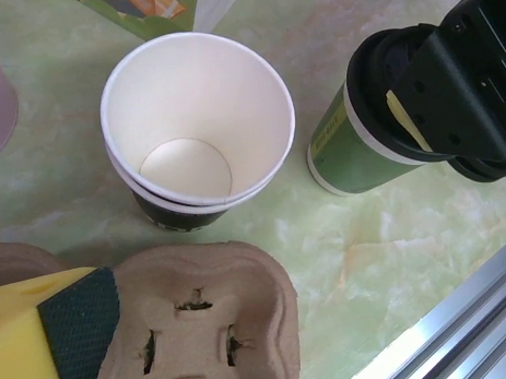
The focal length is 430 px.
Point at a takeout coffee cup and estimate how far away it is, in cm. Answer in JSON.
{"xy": [198, 114], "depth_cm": 27.4}
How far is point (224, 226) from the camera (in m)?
0.305
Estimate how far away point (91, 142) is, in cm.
29.9
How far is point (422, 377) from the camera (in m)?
0.308
